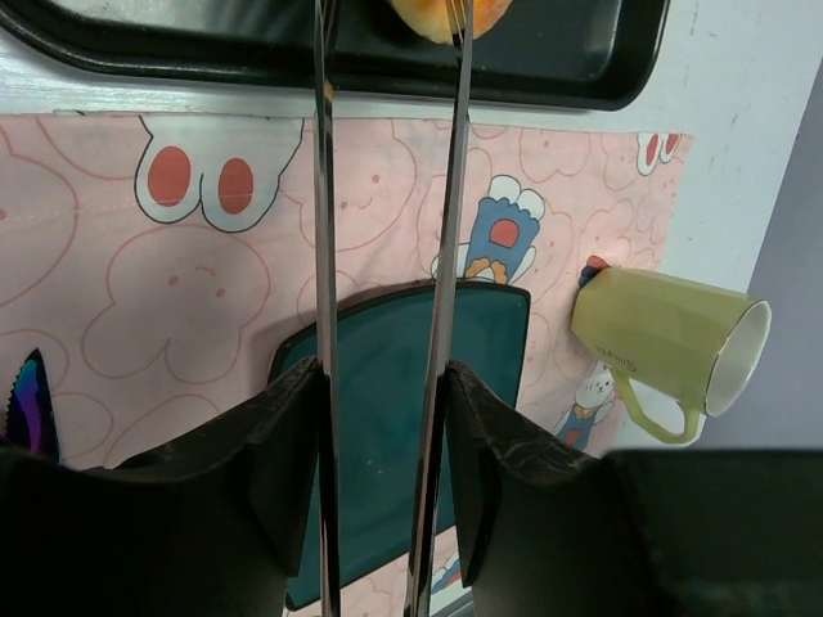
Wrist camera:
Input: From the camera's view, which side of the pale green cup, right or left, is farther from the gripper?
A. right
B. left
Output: A.
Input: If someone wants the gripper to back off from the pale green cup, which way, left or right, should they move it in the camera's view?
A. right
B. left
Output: B.
